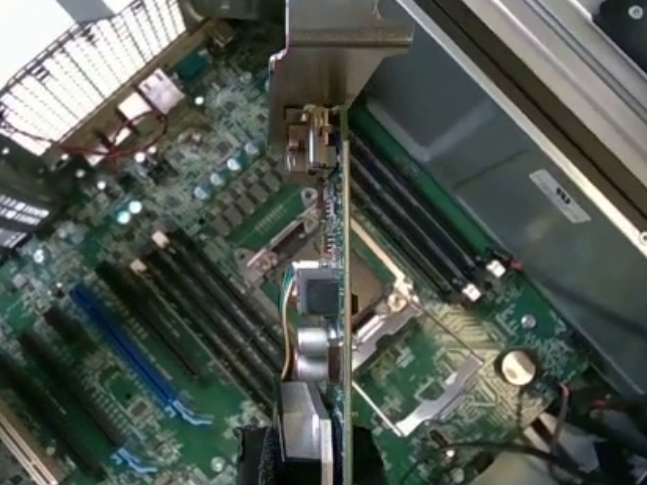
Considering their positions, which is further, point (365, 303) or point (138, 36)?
point (365, 303)

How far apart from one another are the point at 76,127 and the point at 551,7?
0.33m

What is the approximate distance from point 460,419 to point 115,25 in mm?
293

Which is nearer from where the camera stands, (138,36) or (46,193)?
(138,36)

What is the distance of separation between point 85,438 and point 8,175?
0.547ft

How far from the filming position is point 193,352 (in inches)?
14.51

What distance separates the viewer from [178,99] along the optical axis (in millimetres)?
351

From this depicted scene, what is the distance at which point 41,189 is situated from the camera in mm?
335

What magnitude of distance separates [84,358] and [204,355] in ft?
0.24

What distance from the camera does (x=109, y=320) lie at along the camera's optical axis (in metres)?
0.36

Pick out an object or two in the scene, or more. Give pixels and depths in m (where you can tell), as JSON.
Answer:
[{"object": "gpu", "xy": [339, 289]}, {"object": "green motherboard", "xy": [165, 226], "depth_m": 0.373}]

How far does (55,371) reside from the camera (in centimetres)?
35.5

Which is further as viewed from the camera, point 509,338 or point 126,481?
point 509,338

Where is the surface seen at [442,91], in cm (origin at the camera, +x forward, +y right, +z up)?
(28.5, 5.3, 6.9)

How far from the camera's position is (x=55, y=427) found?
0.35 metres

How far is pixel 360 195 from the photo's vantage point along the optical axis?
0.39m

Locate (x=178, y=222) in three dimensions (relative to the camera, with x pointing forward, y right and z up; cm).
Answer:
(37.4, -9.0, 1.3)

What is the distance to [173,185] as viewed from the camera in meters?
0.38
